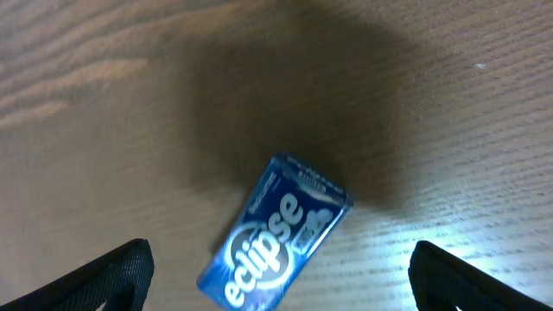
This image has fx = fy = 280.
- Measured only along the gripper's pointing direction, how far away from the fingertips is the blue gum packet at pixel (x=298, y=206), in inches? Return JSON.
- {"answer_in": 0.8}
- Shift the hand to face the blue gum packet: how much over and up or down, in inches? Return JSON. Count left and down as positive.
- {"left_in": -0.4, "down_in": -0.2}
